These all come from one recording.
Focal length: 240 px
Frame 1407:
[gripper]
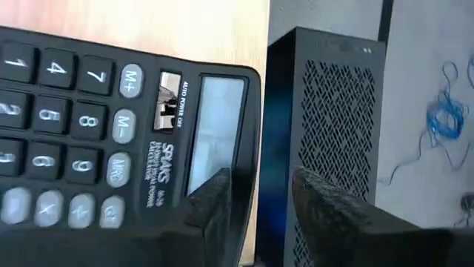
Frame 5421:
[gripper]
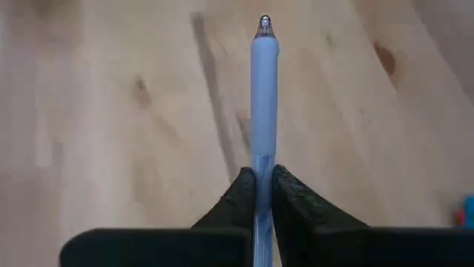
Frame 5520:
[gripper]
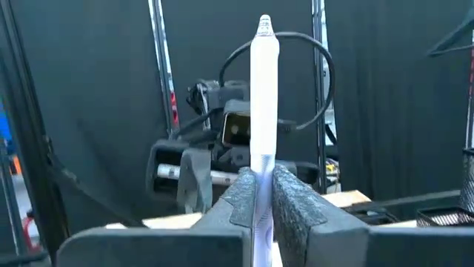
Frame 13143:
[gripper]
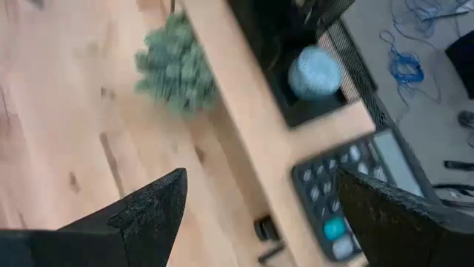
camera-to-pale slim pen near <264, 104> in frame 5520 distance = 97 mm
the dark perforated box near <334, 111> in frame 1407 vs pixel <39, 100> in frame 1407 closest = pixel <39, 100> in frame 1407
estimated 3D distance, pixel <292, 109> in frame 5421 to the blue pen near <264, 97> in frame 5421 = 81 mm
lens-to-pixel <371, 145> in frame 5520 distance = 1396 mm
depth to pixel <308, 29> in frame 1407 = 506 mm
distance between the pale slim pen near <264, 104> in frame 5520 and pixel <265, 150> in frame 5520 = 19 mm
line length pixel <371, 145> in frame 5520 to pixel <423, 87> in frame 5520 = 417 mm
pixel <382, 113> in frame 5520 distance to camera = 1356 mm
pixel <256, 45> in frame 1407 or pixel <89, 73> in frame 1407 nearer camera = pixel <89, 73> in frame 1407
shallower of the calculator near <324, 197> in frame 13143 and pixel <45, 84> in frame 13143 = the calculator near <324, 197> in frame 13143
